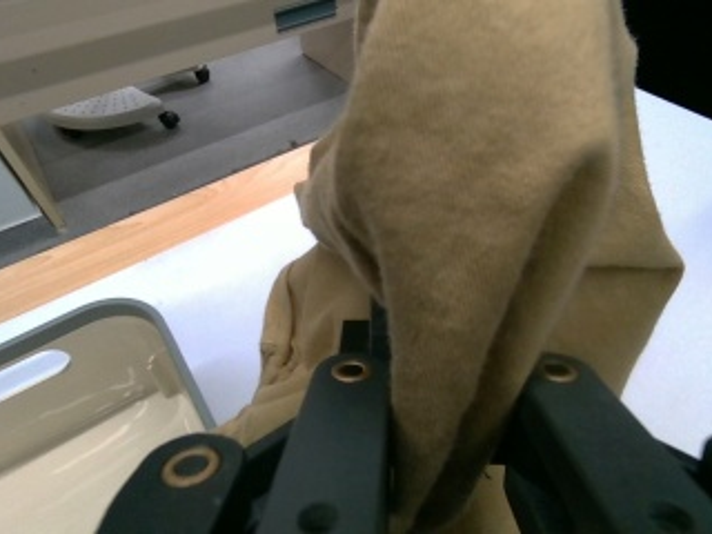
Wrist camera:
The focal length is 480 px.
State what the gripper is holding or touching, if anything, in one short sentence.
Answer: The gripper is holding a piece of tan fabric.
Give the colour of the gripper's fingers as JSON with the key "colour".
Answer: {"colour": "black"}
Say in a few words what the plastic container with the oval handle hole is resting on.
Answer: On the white tabletop.
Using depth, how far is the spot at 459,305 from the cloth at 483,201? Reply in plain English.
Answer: Estimated: 0.014 metres.
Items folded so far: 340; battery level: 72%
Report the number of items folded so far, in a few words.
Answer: 340 items
